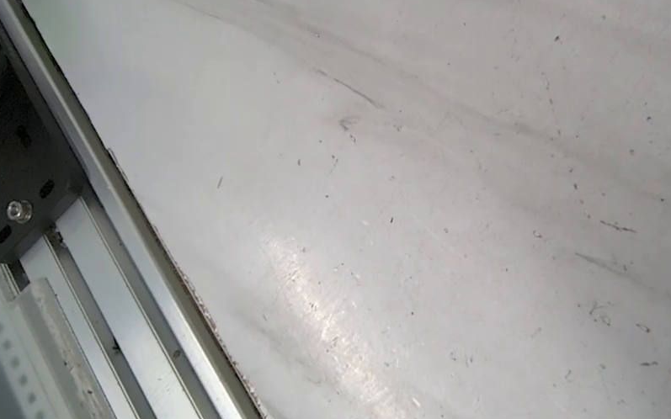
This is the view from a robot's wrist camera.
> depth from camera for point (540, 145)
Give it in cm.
23.0 centimetres
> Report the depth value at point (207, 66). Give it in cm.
30.6 centimetres
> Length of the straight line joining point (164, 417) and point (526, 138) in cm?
21.2 centimetres
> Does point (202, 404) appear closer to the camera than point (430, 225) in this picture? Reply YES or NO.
NO
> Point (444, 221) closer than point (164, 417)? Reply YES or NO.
YES
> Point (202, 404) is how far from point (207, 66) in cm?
15.9 centimetres
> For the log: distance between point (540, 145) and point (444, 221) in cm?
5.1 centimetres
